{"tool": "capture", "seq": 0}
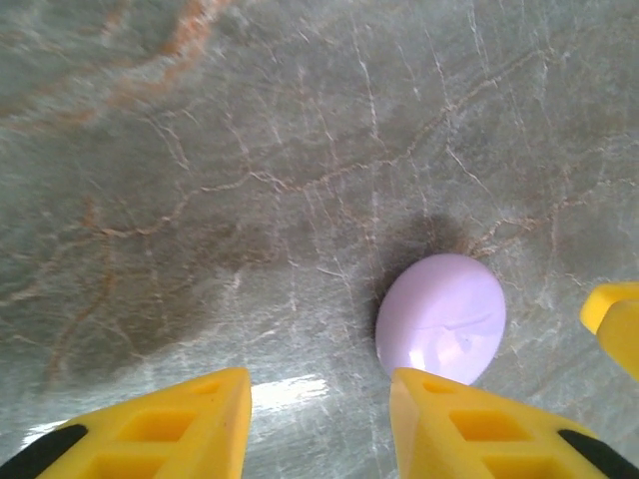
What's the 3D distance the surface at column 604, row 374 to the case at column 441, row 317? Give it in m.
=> That's roughly 0.173 meters.
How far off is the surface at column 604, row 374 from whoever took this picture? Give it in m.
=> About 0.224 meters from the camera.
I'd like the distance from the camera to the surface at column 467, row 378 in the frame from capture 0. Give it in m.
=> I'd estimate 0.131 meters.
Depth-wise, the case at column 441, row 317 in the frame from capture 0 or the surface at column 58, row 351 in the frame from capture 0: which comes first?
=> It's the surface at column 58, row 351 in the frame from capture 0.
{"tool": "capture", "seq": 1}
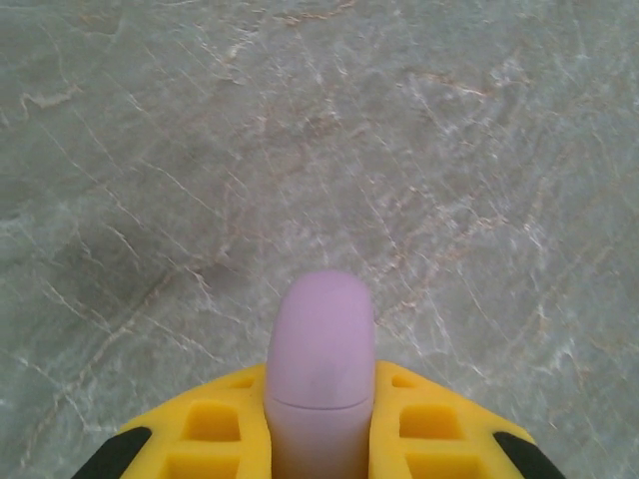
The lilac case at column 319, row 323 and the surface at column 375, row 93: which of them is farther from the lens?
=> Farther: the surface at column 375, row 93
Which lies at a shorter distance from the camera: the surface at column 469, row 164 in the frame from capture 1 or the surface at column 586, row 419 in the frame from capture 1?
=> The surface at column 469, row 164 in the frame from capture 1 is the nearer one.
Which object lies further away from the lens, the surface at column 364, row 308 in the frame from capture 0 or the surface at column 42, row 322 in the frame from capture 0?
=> The surface at column 364, row 308 in the frame from capture 0 is further away.
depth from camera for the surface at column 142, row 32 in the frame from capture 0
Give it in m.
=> 0.085 meters or so.
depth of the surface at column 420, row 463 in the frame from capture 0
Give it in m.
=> It's 0.070 meters away.
